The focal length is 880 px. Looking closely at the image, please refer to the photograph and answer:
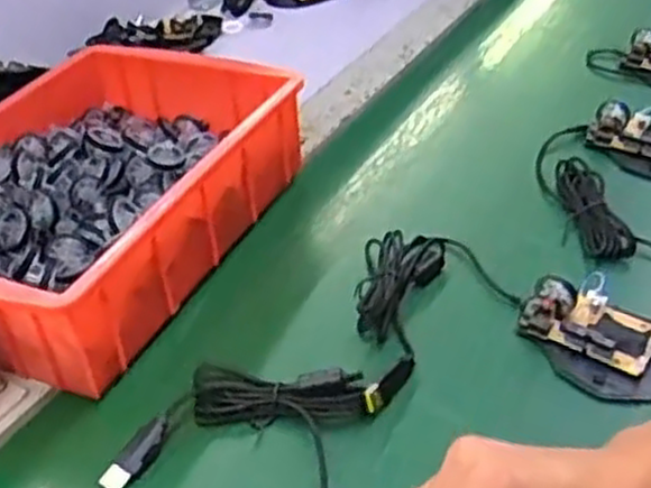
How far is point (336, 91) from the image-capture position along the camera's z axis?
0.800m

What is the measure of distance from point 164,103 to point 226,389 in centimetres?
29.7

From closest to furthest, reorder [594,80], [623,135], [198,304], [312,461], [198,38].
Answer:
[312,461] < [198,304] < [623,135] < [594,80] < [198,38]

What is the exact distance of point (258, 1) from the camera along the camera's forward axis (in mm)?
972

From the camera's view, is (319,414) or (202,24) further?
(202,24)

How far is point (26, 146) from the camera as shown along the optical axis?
2.038ft

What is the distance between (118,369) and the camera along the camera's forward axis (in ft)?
1.697

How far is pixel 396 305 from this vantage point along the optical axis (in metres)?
0.554

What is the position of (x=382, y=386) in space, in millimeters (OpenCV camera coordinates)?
(32, 81, 497)

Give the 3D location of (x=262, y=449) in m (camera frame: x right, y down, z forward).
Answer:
(-0.035, 0.112, 0.479)

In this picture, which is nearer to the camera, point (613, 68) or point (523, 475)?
point (523, 475)

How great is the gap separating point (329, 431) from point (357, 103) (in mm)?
386

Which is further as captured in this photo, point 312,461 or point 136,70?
point 136,70

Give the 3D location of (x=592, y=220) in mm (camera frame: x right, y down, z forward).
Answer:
(184, -16, 604)

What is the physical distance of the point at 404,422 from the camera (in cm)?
49.4

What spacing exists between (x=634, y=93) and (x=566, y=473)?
1.685 feet

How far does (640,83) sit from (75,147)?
49.0 centimetres

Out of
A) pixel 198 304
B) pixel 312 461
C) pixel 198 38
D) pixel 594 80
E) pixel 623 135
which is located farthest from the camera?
pixel 198 38

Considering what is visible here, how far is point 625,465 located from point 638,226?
285mm

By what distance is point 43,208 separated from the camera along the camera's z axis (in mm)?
562

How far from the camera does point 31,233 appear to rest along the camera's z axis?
0.560 metres

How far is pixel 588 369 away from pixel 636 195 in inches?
7.46

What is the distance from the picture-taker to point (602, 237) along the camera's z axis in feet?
1.950
